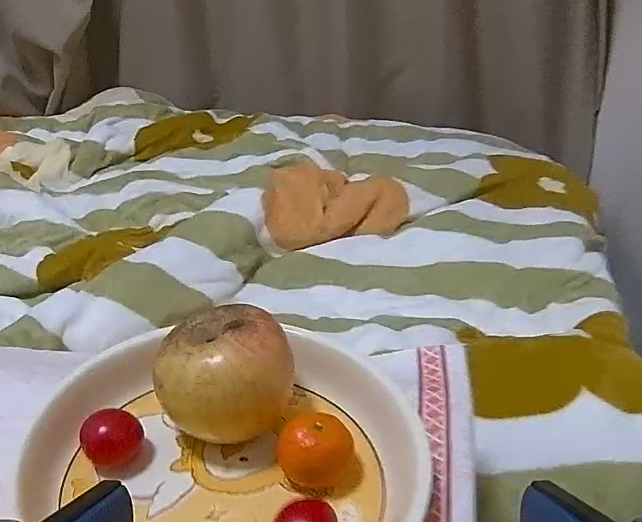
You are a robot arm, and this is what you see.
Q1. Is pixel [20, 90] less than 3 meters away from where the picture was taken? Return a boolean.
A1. true

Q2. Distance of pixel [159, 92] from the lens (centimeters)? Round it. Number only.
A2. 144

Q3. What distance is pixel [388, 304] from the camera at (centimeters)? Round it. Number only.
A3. 75

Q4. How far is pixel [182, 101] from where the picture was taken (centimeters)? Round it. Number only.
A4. 146

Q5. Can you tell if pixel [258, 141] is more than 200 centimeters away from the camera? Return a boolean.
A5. false

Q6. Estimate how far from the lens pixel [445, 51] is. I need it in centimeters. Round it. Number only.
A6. 134

